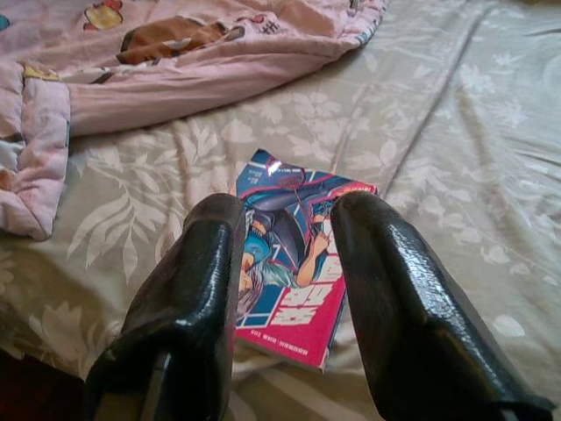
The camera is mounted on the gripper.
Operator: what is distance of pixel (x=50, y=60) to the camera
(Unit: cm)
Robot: Roughly 55.4 cm.
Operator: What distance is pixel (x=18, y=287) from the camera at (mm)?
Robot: Roughly 353 mm.
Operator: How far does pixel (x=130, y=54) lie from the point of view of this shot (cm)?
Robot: Roughly 56.9 cm.
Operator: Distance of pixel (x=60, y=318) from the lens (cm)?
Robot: Roughly 34.0 cm.
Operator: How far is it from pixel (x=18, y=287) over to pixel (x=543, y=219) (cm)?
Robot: Roughly 54.4 cm.
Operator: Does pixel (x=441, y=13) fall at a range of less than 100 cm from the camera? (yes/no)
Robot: Yes.
